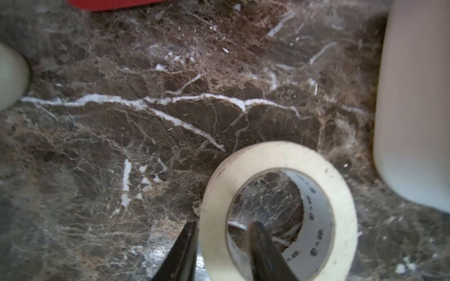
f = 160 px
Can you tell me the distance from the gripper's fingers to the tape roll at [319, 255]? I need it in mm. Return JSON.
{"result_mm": 80}
